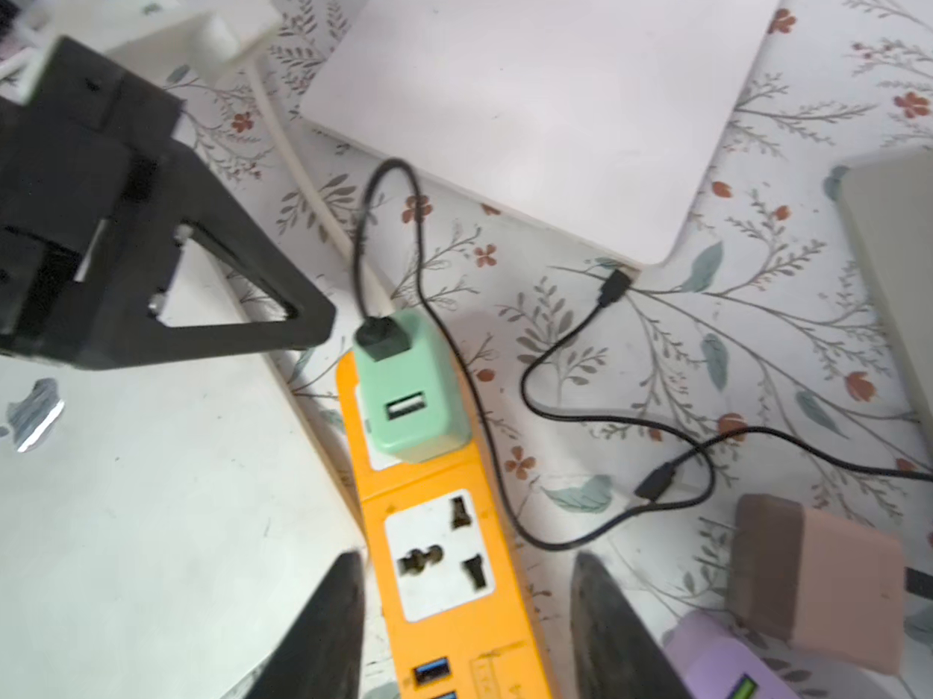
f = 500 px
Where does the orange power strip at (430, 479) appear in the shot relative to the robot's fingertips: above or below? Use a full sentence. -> In the shot, the orange power strip at (430, 479) is above the robot's fingertips.
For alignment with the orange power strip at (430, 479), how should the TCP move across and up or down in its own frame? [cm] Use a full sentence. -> The alignment correction needed for the orange power strip at (430, 479) in the tool frame is 1.5 cm to the left and 5.3 cm down.
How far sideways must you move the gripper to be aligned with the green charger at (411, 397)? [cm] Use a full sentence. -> Seen from the wrist camera, the green charger at (411, 397) is offset from the fingertips by 1.8 cm to the left.
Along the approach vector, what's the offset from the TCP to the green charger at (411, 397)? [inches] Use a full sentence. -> Along the tool axis, the green charger at (411, 397) sits beyond the tool tip by 2.5 in.
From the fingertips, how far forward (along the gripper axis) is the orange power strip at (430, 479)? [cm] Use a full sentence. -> Projected onto the approach axis, the distance from the fingertips to the orange power strip at (430, 479) comes to 7.9 cm.
